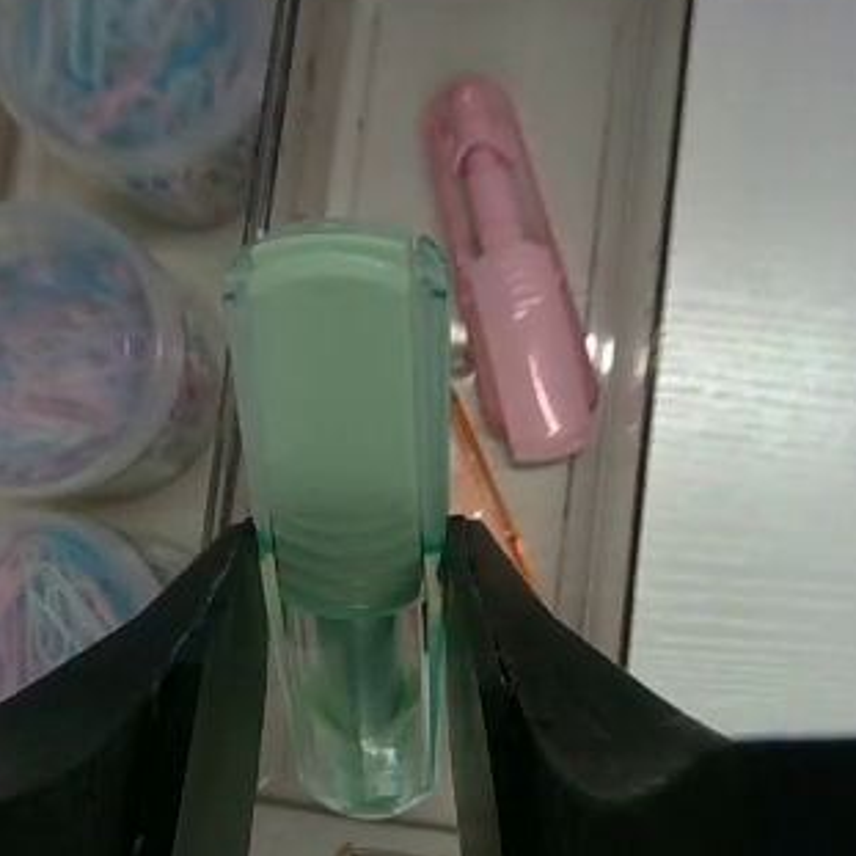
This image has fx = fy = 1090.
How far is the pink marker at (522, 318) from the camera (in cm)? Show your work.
Physical size ≈ 9.3 cm
Edge pixels: (468, 77), (555, 461)
Size in pixels = √((555 − 468)² + (461 − 77)²) = 394 px
Distance from the camera = focal length × physical size / size in pixels = 1090 × 9.3 / 394 = 25.7 cm
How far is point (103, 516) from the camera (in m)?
0.25
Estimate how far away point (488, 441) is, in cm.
25.5
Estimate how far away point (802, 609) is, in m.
0.25
